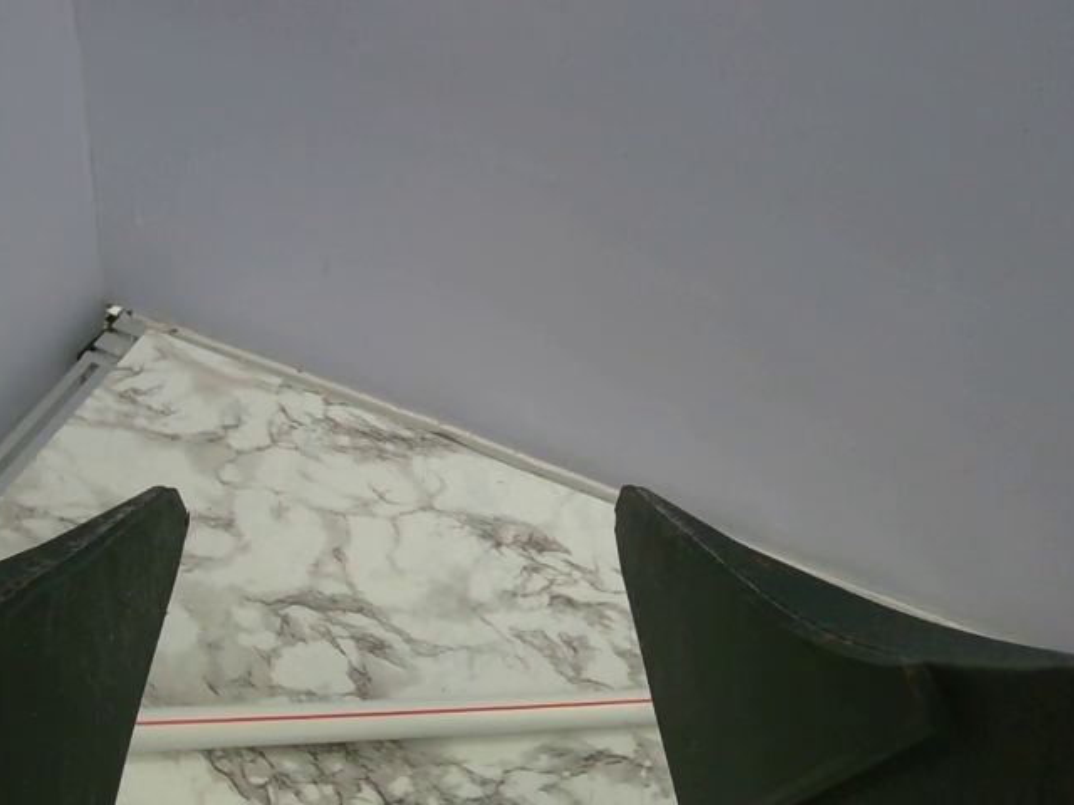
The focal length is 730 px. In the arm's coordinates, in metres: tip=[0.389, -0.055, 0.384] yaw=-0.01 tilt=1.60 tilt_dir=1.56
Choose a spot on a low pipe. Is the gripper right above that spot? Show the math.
Low pipe: pixel (339, 721)
Going straight down, the gripper lands: below the image
Gap right in the image: about 0.040 m
Gap up in the image: about 0.078 m
Image right, in the arm's axes = (cos(yaw), sin(yaw)) = (cos(-0.01), sin(-0.01)) = (1.000, -0.010)
Image up, in the arm's axes = (-sin(yaw), cos(yaw)) = (0.010, 1.000)
Move = gap right * image right + gap up * image up = 0.040 * (1.000, -0.010) + 0.078 * (0.010, 1.000) = (0.041, 0.078) m
New position = tip + move = (0.389, -0.055) + (0.041, 0.078) = (0.430, 0.023) m
Distance to move = sqrt(0.041^2 + 0.078^2) = 0.088 m
Lined up (within 0.02 m)? 0.088 >= 0.02, so no
